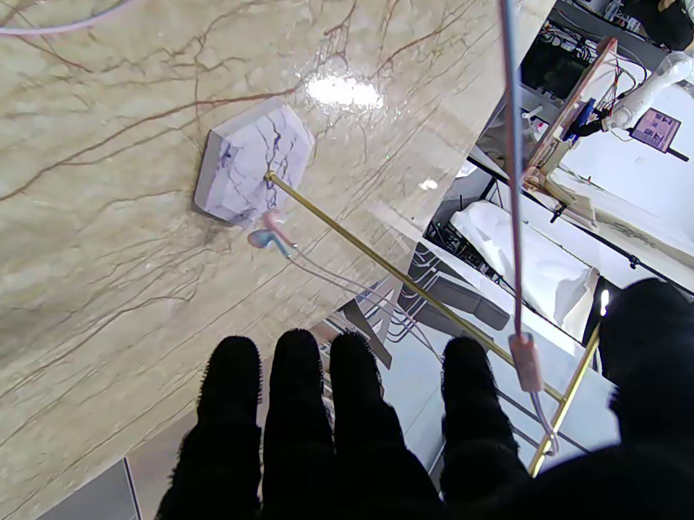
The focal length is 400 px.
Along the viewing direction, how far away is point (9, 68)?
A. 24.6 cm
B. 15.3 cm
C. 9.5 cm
B
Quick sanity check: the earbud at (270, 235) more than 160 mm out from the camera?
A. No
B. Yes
B
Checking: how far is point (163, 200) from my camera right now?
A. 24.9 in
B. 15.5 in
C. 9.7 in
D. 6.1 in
C
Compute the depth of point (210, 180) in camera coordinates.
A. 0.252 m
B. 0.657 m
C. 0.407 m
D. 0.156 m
A
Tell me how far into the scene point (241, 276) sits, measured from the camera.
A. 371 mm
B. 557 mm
A
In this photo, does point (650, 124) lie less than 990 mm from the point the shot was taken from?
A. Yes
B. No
B
